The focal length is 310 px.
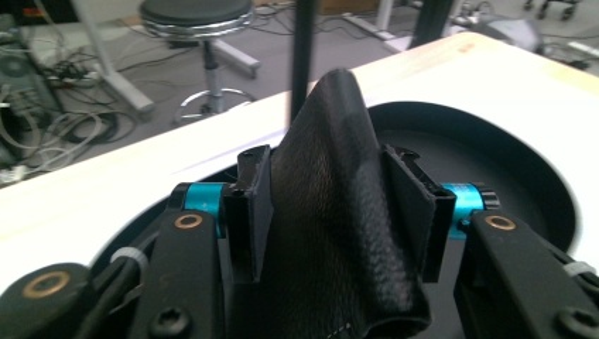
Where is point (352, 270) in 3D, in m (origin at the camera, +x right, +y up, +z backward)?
(0.015, -0.028, -0.084)

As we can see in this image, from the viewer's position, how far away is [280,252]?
10.8cm

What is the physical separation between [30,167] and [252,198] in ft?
4.423

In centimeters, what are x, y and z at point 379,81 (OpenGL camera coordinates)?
(9.7, 10.7, -37.2)

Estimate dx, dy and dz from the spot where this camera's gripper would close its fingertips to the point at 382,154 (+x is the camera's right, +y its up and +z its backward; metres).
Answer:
(0.022, 0.013, -0.004)

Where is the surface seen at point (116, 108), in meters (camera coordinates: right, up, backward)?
(-0.796, 0.268, -1.325)

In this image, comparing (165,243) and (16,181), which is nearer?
(165,243)

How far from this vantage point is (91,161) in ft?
0.800

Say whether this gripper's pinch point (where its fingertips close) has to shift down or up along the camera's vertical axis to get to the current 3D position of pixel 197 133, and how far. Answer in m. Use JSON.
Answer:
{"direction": "up", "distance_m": 0.040}

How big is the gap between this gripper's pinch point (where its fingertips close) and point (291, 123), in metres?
0.070

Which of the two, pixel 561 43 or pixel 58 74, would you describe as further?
pixel 561 43

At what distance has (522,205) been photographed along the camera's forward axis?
0.707 ft

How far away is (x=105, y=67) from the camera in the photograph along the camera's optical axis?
54.26 inches

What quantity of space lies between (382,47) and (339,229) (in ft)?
6.844

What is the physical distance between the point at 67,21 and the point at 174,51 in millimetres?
697

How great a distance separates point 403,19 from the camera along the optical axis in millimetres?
2324

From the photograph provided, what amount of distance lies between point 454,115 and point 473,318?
0.212 meters

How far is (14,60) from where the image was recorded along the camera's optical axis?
105.1 cm

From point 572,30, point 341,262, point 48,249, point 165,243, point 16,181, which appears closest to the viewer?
point 165,243

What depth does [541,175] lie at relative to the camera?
20.9 centimetres

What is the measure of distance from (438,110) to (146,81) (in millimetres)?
1573

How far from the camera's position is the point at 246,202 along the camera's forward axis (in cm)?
8.0

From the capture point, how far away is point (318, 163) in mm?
122

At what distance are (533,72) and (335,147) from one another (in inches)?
15.19

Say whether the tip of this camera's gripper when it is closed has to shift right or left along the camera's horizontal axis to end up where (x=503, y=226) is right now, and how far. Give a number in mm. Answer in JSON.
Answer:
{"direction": "right", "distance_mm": 39}

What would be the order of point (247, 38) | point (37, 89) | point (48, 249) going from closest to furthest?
1. point (48, 249)
2. point (37, 89)
3. point (247, 38)

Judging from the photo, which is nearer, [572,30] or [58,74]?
[58,74]
